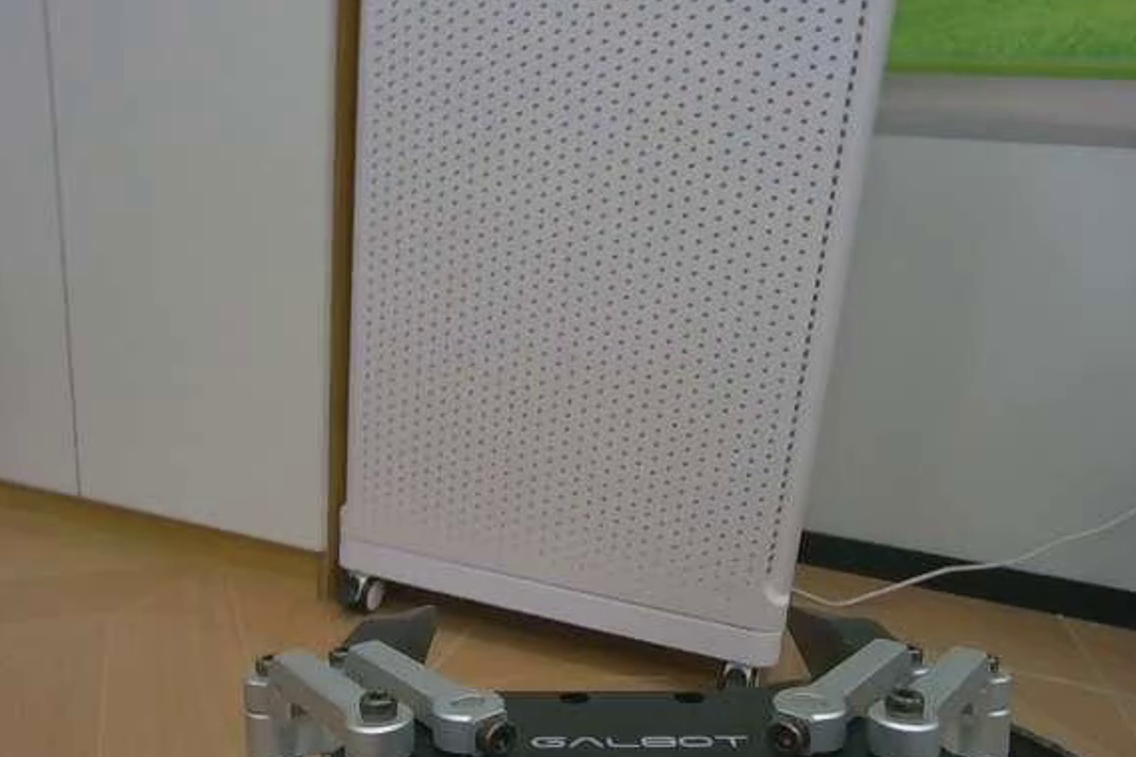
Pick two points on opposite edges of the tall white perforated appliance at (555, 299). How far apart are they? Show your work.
Physical span ≈ 53.3 cm
Edge pixels: (355, 292), (838, 309)
Span in the image = √((838 − 355)² + (309 − 292)²) = 483 px
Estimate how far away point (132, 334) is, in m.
1.009
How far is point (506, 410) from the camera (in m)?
0.889
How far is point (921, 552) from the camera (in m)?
1.261
